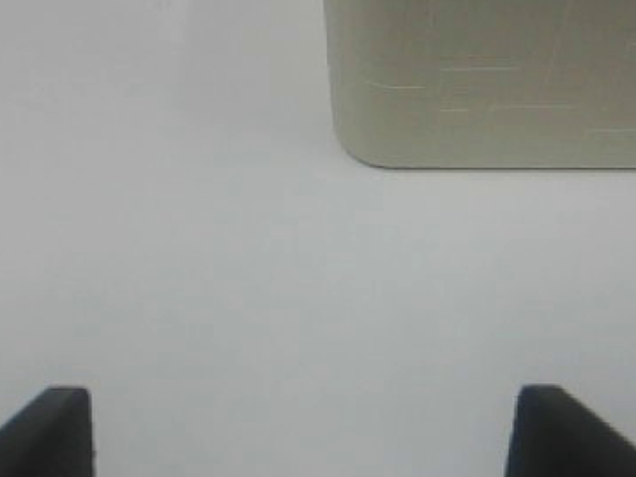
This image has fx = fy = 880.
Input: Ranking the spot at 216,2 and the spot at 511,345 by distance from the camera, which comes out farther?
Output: the spot at 216,2
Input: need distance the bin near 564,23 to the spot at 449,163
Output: 9.4 cm
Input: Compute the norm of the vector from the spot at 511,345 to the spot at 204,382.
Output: 12.8 cm
